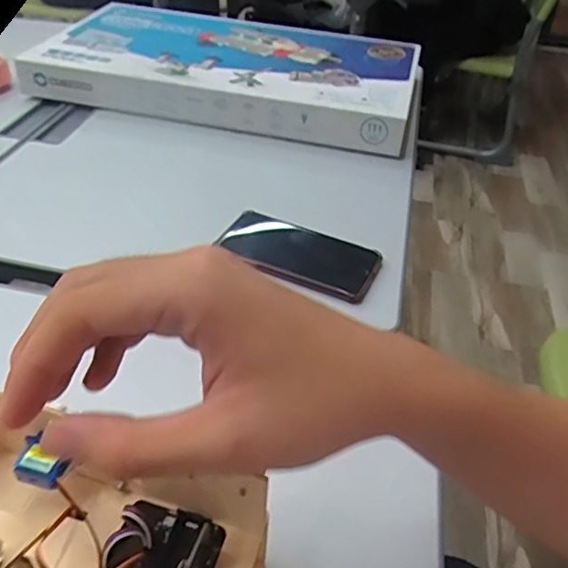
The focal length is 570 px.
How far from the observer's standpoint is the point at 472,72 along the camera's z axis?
79.40 inches

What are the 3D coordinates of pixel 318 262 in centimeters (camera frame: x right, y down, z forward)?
(3.5, -2.1, 57.4)

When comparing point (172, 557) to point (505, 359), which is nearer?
point (172, 557)

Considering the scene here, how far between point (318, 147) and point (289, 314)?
0.583 metres

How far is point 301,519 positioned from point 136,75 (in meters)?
0.619

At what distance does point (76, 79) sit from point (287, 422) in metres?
0.714

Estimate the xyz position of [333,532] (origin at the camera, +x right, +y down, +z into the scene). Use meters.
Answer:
(0.031, 0.157, 0.366)

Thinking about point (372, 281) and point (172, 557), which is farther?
point (372, 281)

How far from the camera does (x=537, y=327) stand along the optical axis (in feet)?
4.673

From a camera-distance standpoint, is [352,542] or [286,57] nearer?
[352,542]

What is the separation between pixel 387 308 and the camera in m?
0.527

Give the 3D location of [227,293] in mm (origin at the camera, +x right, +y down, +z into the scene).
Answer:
(-20, 3, 202)

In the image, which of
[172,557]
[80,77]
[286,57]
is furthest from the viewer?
[286,57]

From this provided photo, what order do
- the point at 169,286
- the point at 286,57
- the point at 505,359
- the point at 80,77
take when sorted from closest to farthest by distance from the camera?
the point at 169,286 → the point at 80,77 → the point at 286,57 → the point at 505,359

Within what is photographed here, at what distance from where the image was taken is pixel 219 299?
200 mm

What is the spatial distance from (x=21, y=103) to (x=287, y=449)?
0.767 metres

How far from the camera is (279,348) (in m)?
0.205

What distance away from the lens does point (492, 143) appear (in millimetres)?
1998

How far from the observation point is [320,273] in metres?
0.564

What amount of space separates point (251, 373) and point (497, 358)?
125.8 cm

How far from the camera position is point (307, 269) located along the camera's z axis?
0.565m

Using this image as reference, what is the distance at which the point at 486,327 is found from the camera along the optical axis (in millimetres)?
1365

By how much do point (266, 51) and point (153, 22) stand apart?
0.207 m
